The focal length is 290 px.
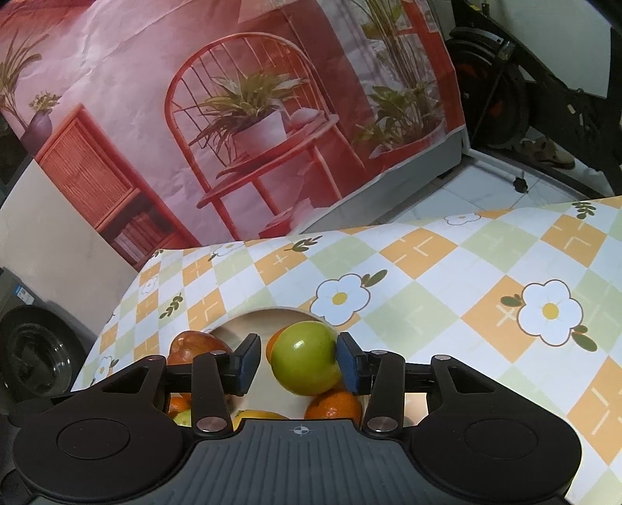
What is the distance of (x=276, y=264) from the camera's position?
338 millimetres

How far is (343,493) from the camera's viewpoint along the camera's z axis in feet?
0.12

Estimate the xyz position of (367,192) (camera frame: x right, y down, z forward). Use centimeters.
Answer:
(22.5, -25.7, 90.1)

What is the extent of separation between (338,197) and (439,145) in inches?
17.62

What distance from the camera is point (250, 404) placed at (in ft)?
0.71

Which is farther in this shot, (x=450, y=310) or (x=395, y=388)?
(x=450, y=310)

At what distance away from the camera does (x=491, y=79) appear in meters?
0.66

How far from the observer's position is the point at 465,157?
1016 mm

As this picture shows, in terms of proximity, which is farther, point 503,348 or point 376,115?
point 376,115

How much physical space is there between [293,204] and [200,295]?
536 millimetres

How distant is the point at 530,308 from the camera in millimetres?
158

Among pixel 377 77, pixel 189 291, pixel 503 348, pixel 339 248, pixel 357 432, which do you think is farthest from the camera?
pixel 377 77

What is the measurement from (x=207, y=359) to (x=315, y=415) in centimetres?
8.8

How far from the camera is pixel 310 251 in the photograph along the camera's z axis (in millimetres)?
326

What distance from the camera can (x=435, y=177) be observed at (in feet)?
3.20

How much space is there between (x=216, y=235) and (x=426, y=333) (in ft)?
2.33

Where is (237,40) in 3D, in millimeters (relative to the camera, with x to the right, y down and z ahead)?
(-148, -566, 532)

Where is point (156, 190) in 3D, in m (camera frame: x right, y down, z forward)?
(-0.371, -0.210, 0.673)

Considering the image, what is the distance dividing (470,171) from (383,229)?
971mm

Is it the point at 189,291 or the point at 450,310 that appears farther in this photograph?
the point at 189,291

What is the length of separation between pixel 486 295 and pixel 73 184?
2.814 ft

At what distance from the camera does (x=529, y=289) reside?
167 mm

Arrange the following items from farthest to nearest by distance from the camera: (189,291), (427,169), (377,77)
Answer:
(427,169)
(377,77)
(189,291)
